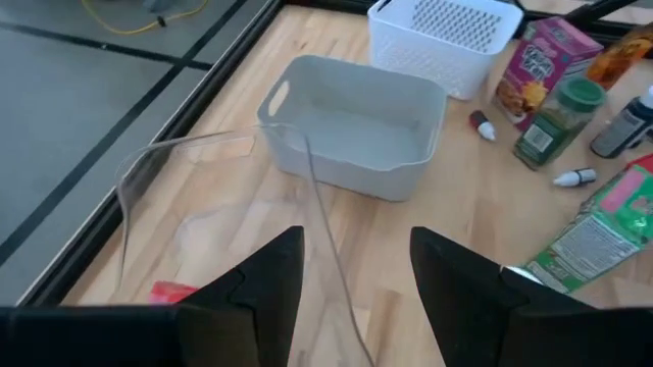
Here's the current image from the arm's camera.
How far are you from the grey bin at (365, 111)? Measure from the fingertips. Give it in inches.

About 14.6 in.

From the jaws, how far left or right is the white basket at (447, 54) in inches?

Right by 5.8 in.

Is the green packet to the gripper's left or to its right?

Right.

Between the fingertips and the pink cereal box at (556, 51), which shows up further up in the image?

The pink cereal box at (556, 51).

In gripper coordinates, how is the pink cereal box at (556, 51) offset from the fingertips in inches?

Right by 9.8 in, up by 2.9 in, forward by 12.2 in.

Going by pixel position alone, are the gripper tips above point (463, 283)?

Yes.

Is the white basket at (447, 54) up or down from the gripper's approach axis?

Up.

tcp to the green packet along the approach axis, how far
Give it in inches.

About 4.6 in.

